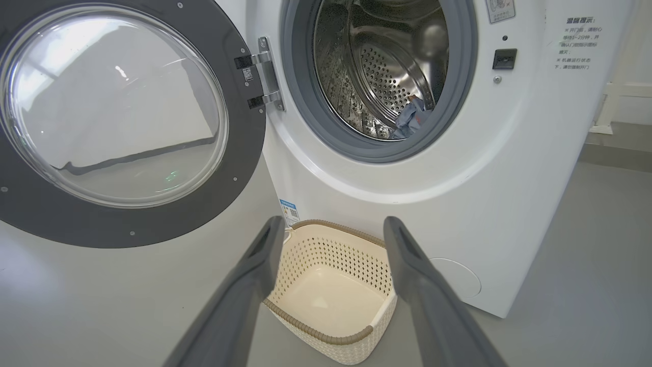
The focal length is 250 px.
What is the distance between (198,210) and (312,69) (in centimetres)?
35.2

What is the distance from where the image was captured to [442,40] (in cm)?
57.3

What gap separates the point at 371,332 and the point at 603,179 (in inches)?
37.07

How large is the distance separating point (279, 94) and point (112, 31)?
0.878ft

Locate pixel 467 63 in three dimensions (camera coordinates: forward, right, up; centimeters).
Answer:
(29.4, 17.0, 14.4)

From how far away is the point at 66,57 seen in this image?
0.297 m

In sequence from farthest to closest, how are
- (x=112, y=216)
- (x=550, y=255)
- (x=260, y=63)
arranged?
1. (x=550, y=255)
2. (x=260, y=63)
3. (x=112, y=216)

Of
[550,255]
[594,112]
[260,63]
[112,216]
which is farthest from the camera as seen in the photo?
[550,255]

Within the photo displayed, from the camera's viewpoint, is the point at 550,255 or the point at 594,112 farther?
the point at 550,255

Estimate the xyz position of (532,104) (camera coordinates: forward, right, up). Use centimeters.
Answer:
(26.6, 22.6, 8.7)

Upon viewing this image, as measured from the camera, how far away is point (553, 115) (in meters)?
0.259

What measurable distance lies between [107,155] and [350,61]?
58.4cm

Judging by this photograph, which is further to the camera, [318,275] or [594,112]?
[318,275]

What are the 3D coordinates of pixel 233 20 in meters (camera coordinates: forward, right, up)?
(0.447, -0.169, 0.298)

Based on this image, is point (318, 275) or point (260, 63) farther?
point (318, 275)

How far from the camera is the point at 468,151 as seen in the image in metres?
0.347

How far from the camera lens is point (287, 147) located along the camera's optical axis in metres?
0.555

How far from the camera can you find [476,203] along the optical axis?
0.363 meters

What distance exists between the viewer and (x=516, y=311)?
1.521 feet

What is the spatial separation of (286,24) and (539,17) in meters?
0.345

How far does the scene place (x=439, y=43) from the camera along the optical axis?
22.83 inches

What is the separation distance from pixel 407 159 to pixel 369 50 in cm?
39.5

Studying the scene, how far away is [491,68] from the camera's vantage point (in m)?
0.284
